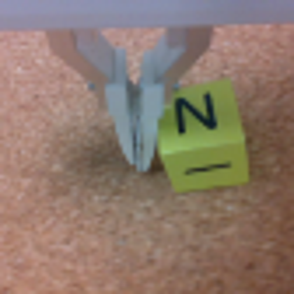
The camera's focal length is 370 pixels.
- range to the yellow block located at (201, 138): 0.16 metres
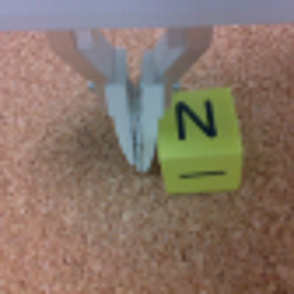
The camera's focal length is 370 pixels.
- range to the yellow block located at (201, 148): 0.15 metres
